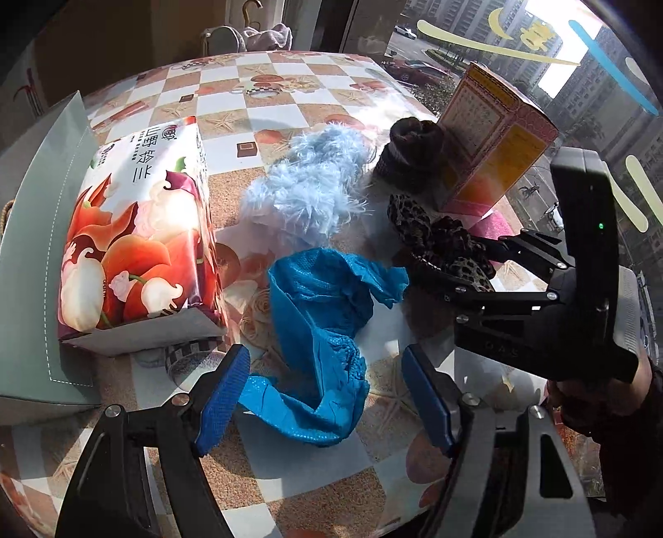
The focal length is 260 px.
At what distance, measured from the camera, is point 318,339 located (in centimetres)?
13.7

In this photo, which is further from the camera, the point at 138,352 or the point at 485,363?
the point at 485,363

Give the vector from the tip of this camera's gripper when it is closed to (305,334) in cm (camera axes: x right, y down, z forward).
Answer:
(-1.1, -0.7, 0.8)

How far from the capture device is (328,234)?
0.538 ft

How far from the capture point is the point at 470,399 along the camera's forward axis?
70mm

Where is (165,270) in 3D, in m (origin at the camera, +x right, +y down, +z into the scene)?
(-0.070, -0.005, 0.096)

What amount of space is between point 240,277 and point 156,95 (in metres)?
0.36

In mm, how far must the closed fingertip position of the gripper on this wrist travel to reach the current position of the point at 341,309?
37

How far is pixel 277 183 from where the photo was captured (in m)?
0.17

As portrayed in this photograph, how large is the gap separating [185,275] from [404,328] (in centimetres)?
14.9

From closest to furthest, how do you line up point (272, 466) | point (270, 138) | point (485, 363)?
point (272, 466) → point (485, 363) → point (270, 138)

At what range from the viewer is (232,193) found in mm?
199

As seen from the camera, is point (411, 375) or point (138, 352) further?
point (138, 352)

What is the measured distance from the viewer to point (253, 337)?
0.16 metres

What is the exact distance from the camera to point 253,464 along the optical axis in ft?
0.38

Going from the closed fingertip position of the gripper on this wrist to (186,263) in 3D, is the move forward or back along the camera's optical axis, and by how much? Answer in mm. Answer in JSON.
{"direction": "back", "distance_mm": 29}

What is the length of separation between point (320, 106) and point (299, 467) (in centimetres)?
38.5

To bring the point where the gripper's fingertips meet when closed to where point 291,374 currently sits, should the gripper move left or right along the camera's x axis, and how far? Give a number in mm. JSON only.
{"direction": "left", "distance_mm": 21}

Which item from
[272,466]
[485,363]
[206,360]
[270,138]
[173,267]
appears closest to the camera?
[173,267]

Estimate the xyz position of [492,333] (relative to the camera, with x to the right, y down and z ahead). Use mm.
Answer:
(89, 26, 112)

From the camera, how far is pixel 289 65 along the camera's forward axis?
340 millimetres

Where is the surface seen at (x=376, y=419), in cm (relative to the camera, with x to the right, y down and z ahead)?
(3.3, 8.6, 14.4)

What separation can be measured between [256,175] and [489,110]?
0.711ft

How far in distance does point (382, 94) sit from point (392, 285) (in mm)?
380

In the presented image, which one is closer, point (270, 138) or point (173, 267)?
point (173, 267)

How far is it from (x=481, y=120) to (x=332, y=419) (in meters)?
0.25

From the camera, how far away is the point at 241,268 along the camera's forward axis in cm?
17.4
